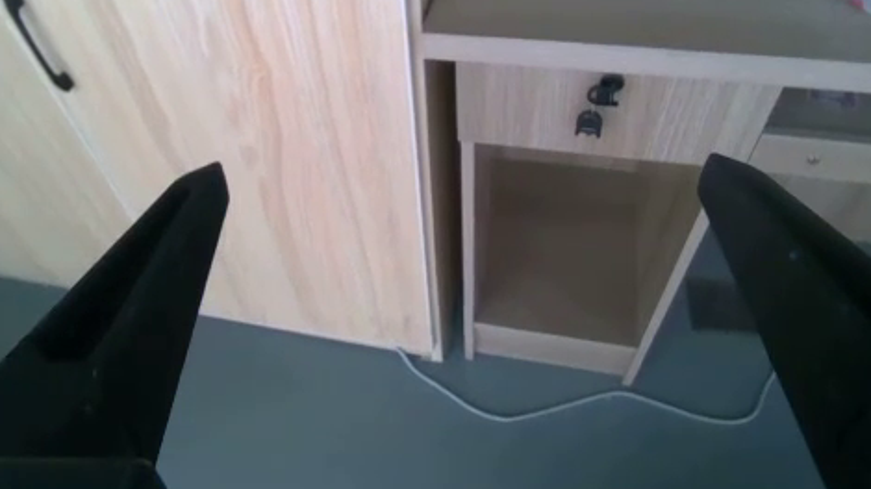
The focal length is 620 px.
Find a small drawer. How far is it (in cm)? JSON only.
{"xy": [682, 119], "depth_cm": 57.0}
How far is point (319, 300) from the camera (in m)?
0.930
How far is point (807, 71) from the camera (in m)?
0.500
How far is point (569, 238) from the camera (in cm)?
106.1
